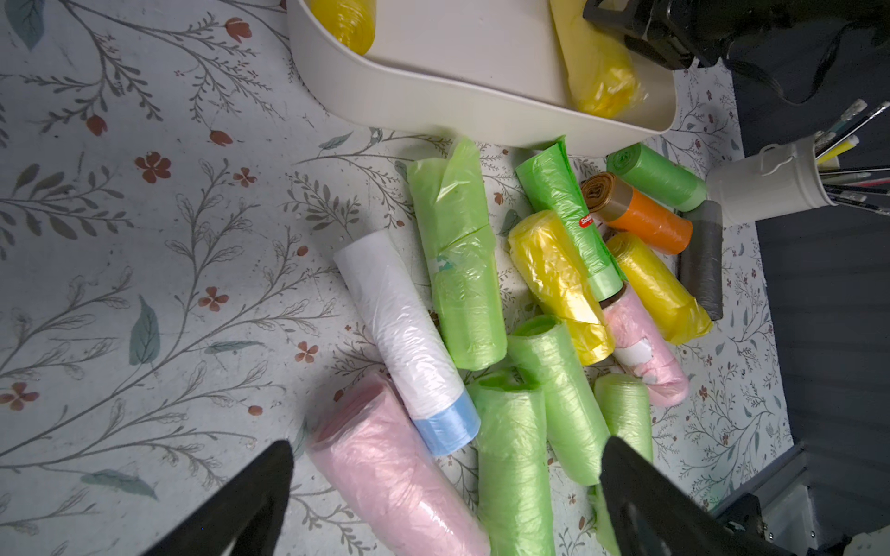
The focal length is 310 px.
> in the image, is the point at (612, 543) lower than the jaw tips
Yes.
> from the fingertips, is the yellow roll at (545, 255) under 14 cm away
No.
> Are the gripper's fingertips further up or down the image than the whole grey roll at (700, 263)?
Down.
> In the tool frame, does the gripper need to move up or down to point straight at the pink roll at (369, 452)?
Down.
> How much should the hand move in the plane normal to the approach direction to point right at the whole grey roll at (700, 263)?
Right by 32.5 cm, down by 7.5 cm.
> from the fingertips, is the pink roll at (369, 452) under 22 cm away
Yes.
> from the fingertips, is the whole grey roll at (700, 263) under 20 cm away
No.
